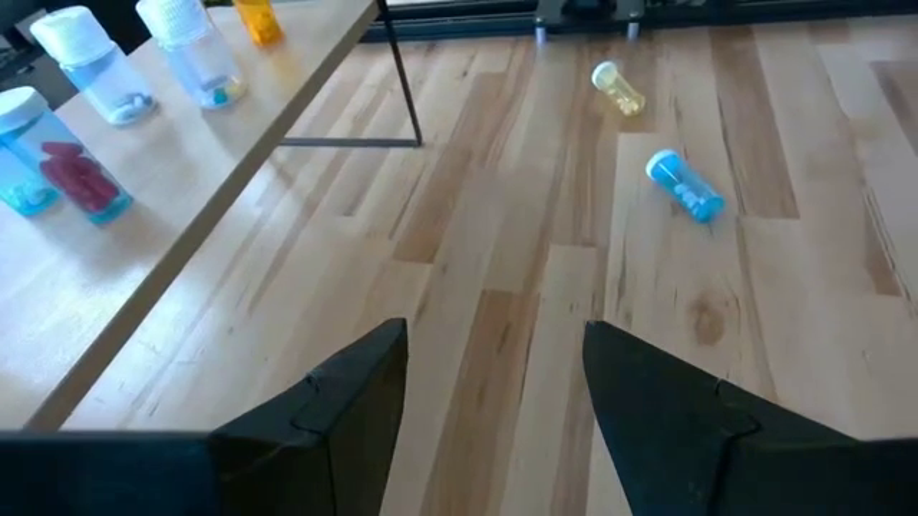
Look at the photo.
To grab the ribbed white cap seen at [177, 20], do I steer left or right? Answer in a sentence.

Aligning the TCP with the ribbed white cap seen at [177, 20] requires a shift to the left.

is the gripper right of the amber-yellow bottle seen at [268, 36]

yes

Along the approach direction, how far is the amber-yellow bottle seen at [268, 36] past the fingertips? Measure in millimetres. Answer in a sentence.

In the pointing direction, the distance still to close between the jaws and the amber-yellow bottle seen at [268, 36] is 282 millimetres.

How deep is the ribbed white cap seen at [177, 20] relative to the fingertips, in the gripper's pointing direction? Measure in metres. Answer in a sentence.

In the gripper's forward direction, the gap from the tips to the ribbed white cap seen at [177, 20] measures 0.204 metres.

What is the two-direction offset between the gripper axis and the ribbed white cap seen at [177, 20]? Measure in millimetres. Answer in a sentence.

The alignment correction needed for the ribbed white cap seen at [177, 20] in the end effector's frame is 178 millimetres to the left and 97 millimetres up.

